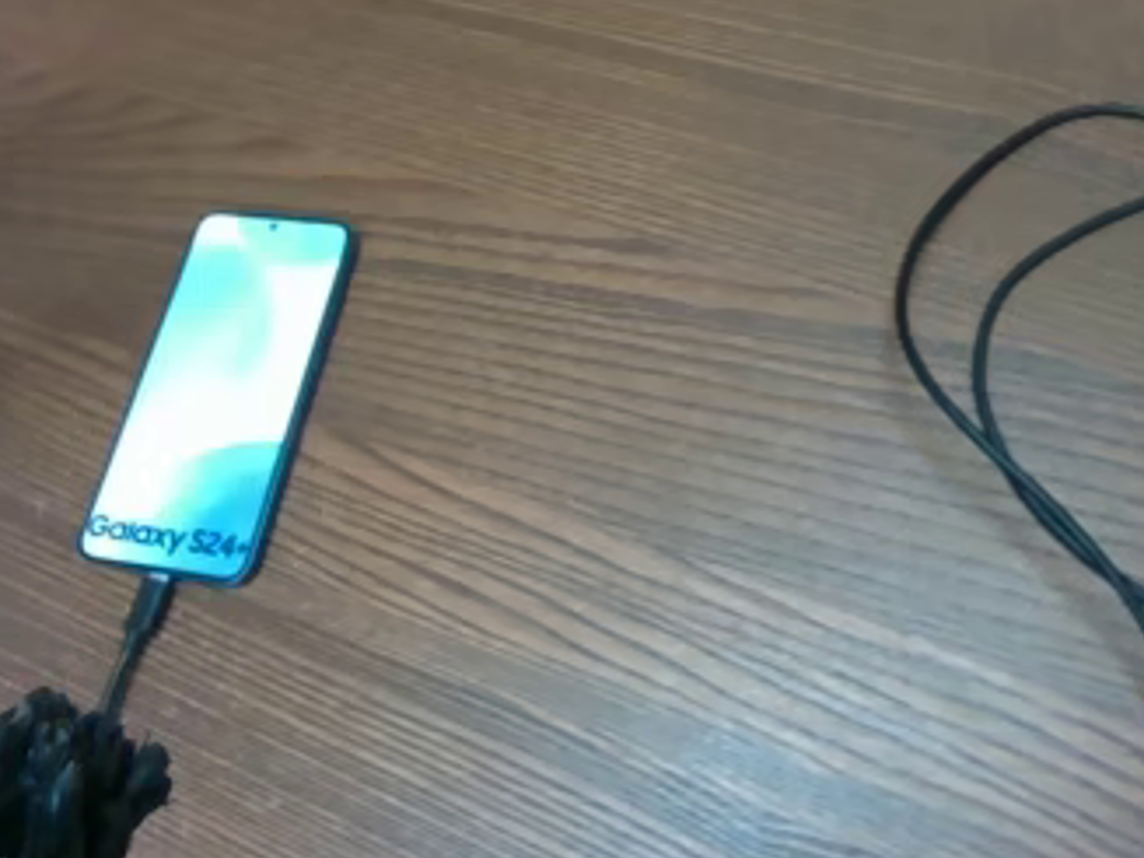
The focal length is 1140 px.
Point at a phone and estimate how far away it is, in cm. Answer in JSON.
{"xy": [239, 348], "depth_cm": 47.3}
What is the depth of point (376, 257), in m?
0.494
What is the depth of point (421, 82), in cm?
53.1
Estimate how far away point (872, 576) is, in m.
0.413
